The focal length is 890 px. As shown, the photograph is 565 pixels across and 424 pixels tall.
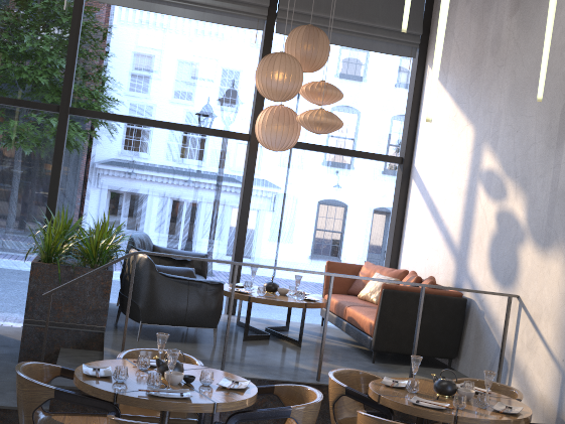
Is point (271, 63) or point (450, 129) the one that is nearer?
point (271, 63)

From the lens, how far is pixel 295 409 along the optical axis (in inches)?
208

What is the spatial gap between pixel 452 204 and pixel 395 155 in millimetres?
1712

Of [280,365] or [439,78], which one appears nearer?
[280,365]

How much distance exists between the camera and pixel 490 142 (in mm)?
8234

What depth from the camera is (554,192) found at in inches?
273

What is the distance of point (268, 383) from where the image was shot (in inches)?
270

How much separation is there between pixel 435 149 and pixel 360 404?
12.8 ft

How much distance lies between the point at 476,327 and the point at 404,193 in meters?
2.68

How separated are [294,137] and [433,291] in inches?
84.1

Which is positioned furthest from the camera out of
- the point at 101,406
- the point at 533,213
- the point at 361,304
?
the point at 361,304

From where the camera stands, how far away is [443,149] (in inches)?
370

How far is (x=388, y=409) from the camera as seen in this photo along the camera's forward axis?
5.89 m

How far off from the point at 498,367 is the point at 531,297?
2.53ft

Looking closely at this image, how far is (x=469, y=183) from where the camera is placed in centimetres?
860

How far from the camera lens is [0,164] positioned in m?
9.69

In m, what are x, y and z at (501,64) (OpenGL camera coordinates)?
(2.04, 1.37, -8.24)

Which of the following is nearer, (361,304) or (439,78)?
(361,304)

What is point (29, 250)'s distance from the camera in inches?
309

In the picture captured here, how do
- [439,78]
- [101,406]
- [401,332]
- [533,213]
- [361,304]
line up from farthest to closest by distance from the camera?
[439,78], [361,304], [401,332], [533,213], [101,406]

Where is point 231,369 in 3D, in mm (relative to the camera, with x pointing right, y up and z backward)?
(-401, -1234, -7041)

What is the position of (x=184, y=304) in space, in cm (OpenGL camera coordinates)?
(-84, -80, -777)

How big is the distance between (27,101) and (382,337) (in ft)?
14.9
